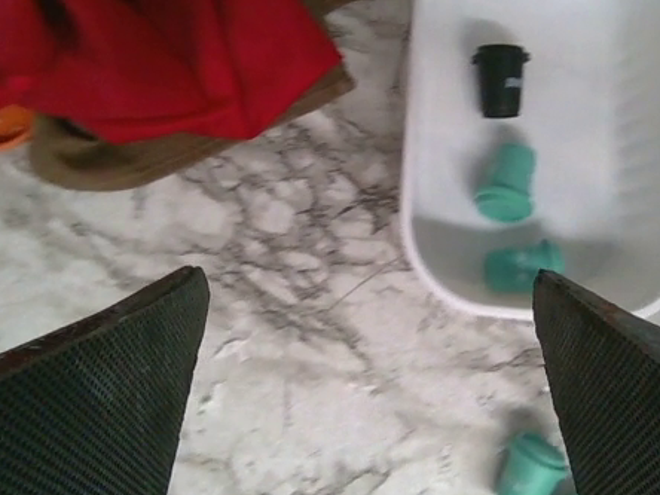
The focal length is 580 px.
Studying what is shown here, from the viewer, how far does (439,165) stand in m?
0.37

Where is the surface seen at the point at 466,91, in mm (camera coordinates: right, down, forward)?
(89, -102, 370)

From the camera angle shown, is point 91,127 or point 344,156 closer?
point 91,127

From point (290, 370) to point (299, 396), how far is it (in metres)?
0.02

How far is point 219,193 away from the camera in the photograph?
36.6 cm

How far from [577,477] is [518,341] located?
25.3 cm

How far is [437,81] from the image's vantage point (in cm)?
37.1

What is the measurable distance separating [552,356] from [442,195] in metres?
0.24

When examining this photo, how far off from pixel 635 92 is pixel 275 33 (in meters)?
0.23

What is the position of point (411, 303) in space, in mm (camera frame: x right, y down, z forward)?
(51, 35, 361)

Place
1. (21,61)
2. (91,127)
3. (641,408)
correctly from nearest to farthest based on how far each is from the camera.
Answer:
1. (641,408)
2. (21,61)
3. (91,127)

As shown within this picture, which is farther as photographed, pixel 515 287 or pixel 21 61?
pixel 515 287

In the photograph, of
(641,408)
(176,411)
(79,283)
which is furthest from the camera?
(79,283)

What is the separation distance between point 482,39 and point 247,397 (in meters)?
0.27

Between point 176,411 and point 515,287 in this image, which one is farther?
point 515,287

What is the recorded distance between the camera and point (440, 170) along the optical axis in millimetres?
366

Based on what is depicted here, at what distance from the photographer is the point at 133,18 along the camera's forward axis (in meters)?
0.27

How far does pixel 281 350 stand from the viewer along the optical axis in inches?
14.10

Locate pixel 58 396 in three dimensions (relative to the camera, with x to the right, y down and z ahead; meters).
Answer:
(-0.037, 0.020, 0.084)

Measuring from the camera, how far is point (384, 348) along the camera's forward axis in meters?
0.36

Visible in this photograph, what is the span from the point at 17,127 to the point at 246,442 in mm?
235

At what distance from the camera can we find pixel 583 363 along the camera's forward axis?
112 millimetres

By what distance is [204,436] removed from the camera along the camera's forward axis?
0.35 m
